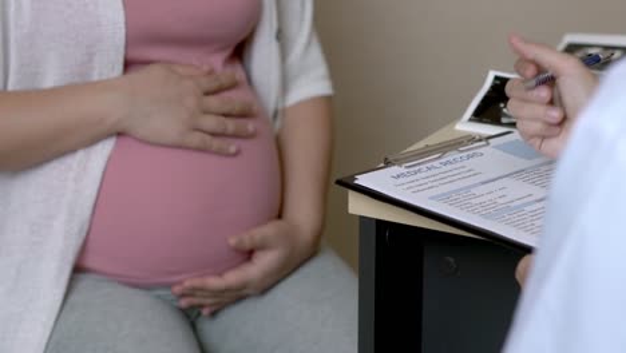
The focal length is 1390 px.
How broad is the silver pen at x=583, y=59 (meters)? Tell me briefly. The silver pen at x=583, y=59: about 0.01 metres.
